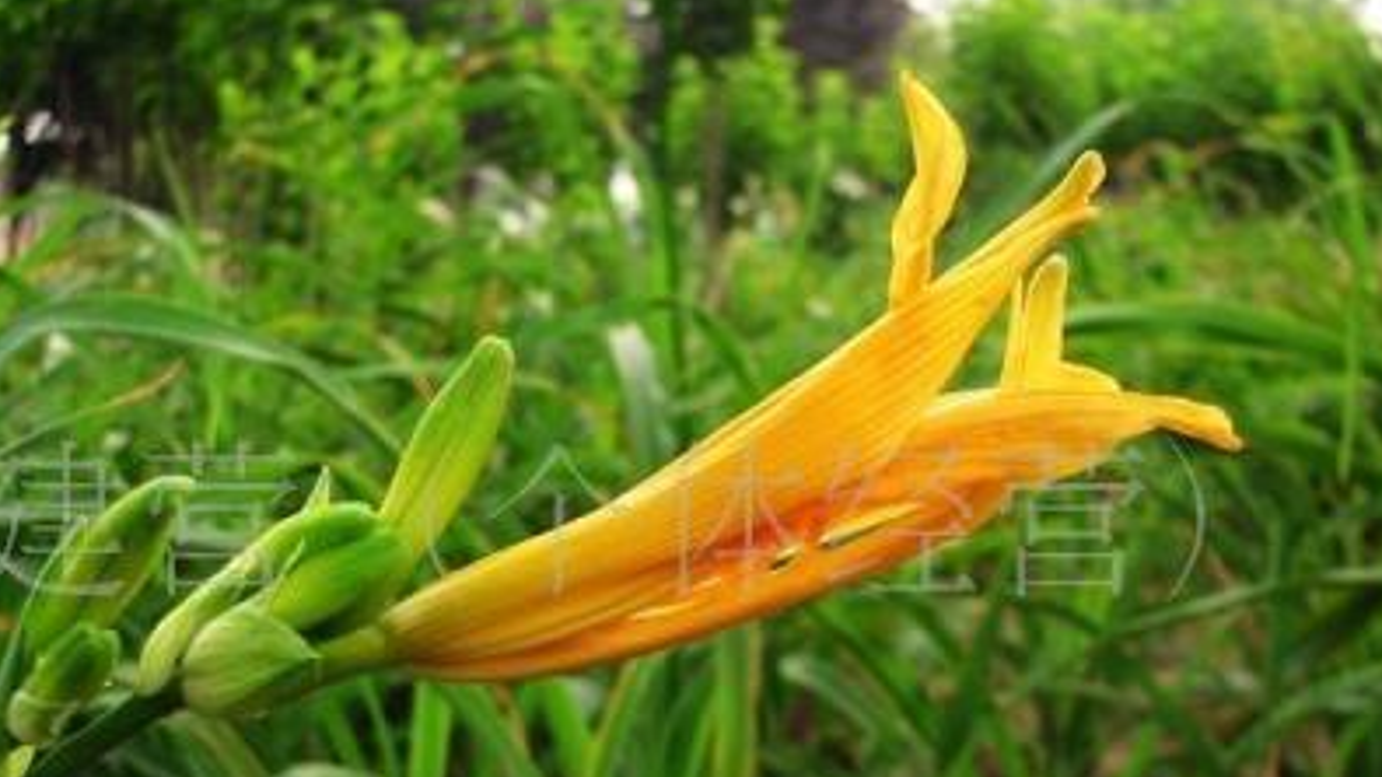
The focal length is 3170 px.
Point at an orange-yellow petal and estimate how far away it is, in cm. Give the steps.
Position in the image: (876, 516)
Opposite edges: (421, 670), (1219, 411)
Apparent size = sqrt((1219 - 421)^2 + (670 - 411)^2) = 839 px
Real size: about 9.6 cm
Depth = focal length * real size / apparent size = 3170 * 9.6 / 839 = 36.3 cm
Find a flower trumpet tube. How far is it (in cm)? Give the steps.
Position in the image: (816, 456)
Opposite edges: (425, 673), (1089, 218)
Apparent size = sqrt((1089 - 425)^2 + (673 - 218)^2) = 805 px
Real size: about 9.3 cm
Depth = focal length * real size / apparent size = 3170 * 9.3 / 805 = 36.6 cm
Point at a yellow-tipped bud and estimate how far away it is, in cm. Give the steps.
Position in the image: (449, 449)
Opposite edges: (393, 586), (502, 341)
Apparent size = sqrt((502 - 393)^2 + (586 - 341)^2) = 268 px
Real size: about 3.1 cm
Depth = focal length * real size / apparent size = 3170 * 3.1 / 268 = 36.7 cm
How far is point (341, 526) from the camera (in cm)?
35.8
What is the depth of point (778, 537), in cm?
36.1
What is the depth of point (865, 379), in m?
0.363
